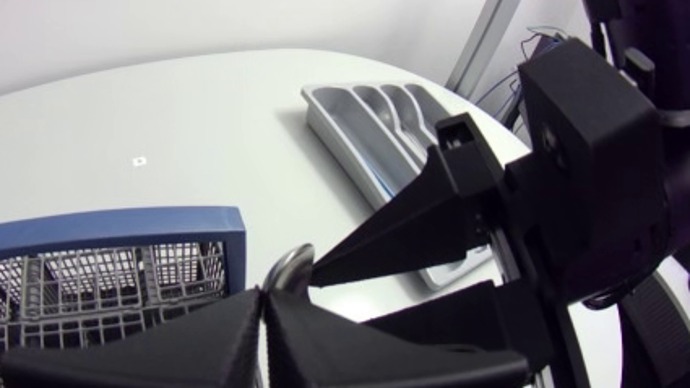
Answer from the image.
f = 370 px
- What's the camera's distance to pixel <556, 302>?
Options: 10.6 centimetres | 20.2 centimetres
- 10.6 centimetres
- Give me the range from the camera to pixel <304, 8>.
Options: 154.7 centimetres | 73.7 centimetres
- 73.7 centimetres
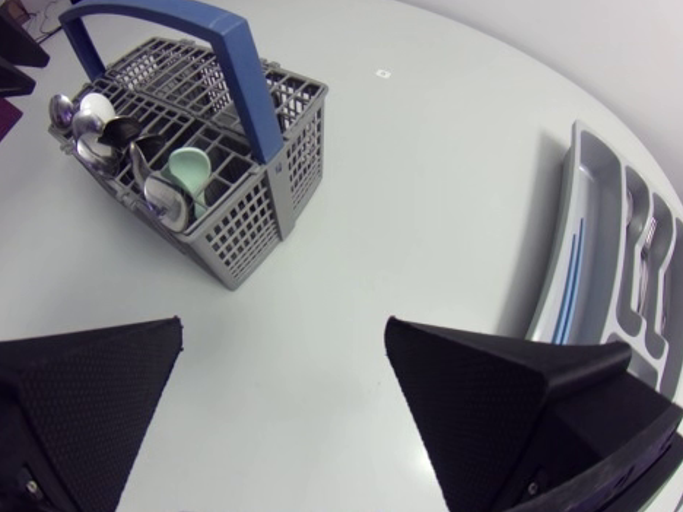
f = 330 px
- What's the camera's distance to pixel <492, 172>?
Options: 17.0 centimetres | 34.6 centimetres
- 34.6 centimetres
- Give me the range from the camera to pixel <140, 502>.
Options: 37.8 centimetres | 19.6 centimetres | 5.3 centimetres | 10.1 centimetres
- 19.6 centimetres
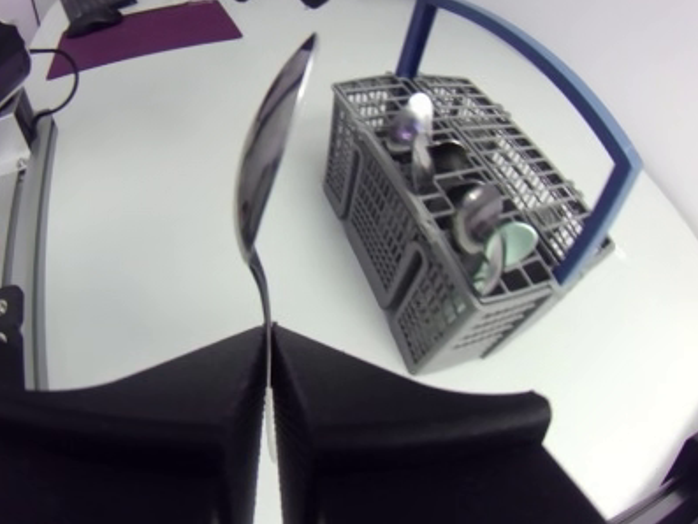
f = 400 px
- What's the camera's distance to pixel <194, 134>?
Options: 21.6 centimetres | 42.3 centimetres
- 42.3 centimetres
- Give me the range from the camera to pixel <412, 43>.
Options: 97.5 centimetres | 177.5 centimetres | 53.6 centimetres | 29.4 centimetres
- 29.4 centimetres
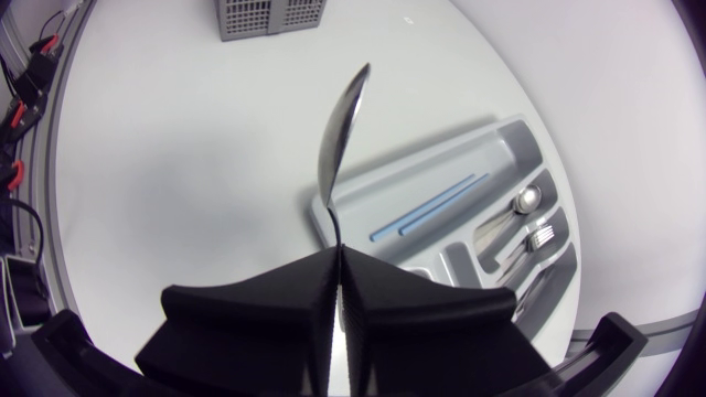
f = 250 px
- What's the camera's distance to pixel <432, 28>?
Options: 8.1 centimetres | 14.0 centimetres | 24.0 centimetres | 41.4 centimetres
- 41.4 centimetres
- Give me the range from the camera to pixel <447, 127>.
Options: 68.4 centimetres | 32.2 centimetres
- 32.2 centimetres
